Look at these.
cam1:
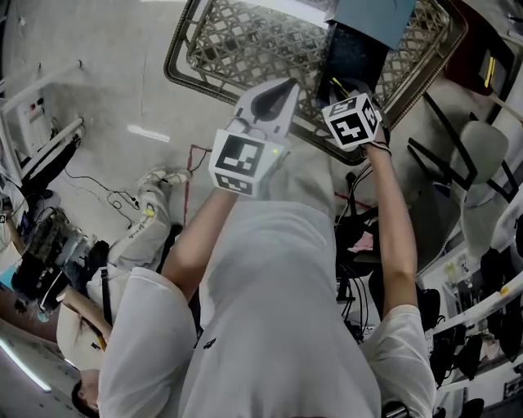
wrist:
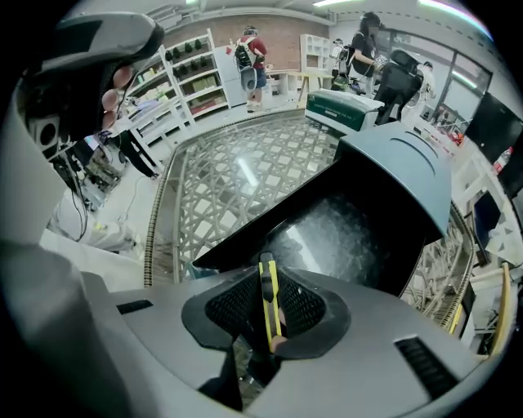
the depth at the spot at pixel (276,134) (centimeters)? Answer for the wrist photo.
27.4 centimetres
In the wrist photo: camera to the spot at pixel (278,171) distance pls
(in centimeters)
20.9 centimetres
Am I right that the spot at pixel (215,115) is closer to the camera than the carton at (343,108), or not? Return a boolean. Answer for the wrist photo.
false
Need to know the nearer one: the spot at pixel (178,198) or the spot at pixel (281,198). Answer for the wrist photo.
the spot at pixel (281,198)
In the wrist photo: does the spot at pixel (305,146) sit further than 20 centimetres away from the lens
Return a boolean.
true
